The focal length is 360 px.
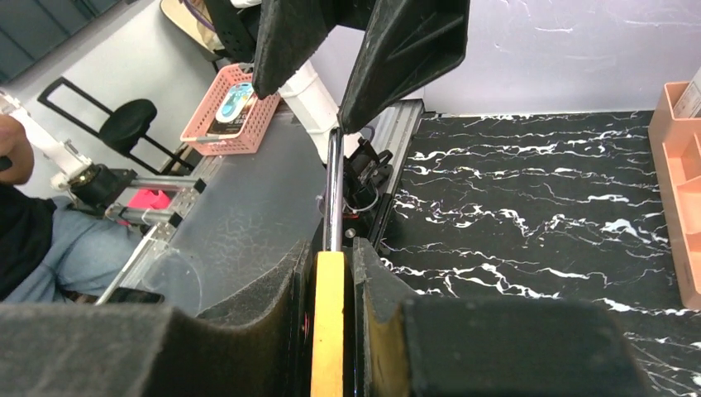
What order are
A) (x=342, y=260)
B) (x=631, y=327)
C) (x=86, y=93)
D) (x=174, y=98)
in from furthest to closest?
(x=174, y=98), (x=86, y=93), (x=631, y=327), (x=342, y=260)

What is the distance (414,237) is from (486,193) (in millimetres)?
151

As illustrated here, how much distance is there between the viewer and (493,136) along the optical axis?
70.7 centimetres

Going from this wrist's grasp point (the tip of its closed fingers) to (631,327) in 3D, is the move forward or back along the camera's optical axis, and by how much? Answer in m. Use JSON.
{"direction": "forward", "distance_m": 0.288}

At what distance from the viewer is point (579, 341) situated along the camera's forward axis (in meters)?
0.031

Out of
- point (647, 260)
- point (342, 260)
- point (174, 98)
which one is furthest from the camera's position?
point (174, 98)

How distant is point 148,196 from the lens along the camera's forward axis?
37.81 inches

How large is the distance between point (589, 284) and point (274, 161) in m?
0.690

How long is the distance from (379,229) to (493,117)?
0.346 meters

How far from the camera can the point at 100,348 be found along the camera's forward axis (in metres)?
0.031

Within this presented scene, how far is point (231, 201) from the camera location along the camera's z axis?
85.0 cm

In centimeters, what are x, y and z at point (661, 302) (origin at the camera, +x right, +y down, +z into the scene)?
(38.9, 12.5, 44.4)

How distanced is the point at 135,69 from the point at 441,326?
266.7 cm

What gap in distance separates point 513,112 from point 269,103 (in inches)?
24.54

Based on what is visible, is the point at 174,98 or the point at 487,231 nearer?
the point at 487,231

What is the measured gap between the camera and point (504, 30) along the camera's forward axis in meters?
0.649

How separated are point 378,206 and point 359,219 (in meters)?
0.045

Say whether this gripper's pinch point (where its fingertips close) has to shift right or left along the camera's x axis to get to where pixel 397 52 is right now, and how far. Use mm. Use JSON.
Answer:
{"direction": "right", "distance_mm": 29}

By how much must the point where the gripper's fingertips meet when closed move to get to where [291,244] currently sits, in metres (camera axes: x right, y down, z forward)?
(-0.109, 0.065, 0.554)

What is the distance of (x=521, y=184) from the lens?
24.34 inches

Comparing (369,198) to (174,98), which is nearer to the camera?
(369,198)

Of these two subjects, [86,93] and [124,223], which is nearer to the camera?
[124,223]

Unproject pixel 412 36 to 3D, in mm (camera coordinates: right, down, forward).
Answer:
(30, -79, 171)

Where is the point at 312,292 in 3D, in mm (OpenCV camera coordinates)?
(-12, 29, 115)

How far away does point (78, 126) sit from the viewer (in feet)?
5.868

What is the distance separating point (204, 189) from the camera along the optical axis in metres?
0.916

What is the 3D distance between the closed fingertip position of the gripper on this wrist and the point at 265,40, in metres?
0.115
